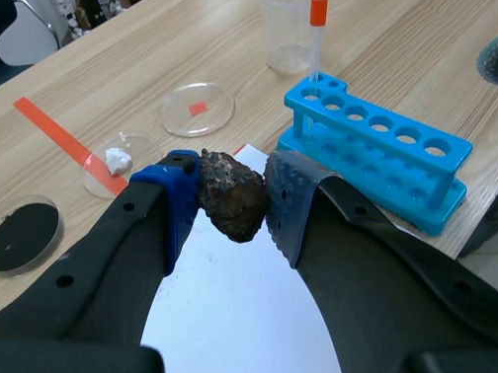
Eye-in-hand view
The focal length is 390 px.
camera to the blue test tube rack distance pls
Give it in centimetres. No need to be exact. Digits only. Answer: 35
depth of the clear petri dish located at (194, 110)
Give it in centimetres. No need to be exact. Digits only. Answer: 47
